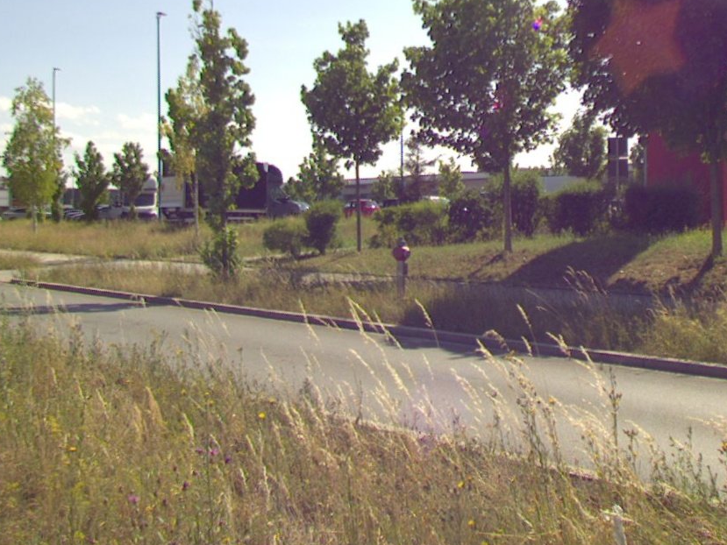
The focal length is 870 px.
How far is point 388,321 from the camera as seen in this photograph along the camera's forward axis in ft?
40.2

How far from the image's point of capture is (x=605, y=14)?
16296 millimetres

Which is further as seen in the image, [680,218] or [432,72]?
[680,218]

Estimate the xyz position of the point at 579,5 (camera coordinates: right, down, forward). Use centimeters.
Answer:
(426, -512, 1664)

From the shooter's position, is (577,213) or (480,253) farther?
(577,213)

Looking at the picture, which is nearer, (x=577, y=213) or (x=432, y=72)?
(x=432, y=72)

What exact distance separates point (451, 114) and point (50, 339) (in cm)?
1184

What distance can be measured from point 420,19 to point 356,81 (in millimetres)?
2914

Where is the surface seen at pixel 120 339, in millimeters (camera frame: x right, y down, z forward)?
(-2988, 780, 11249)

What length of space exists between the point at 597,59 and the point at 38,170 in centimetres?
2964

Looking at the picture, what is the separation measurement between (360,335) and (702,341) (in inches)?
183

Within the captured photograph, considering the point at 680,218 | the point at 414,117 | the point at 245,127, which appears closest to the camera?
the point at 245,127

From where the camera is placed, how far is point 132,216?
1870 inches

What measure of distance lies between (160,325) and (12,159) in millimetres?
29976

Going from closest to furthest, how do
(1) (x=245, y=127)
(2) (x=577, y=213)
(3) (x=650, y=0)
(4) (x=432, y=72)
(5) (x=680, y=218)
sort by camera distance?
1. (3) (x=650, y=0)
2. (1) (x=245, y=127)
3. (4) (x=432, y=72)
4. (5) (x=680, y=218)
5. (2) (x=577, y=213)

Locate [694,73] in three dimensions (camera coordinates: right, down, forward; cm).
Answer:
(606, -353, 1533)

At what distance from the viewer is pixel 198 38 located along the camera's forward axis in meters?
16.8

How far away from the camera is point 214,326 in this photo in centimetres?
1259

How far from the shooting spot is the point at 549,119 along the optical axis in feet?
70.5

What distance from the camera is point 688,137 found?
17019 millimetres

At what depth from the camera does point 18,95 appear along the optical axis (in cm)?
3976

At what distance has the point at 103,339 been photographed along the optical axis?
11236 mm

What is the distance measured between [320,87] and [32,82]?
21448 mm
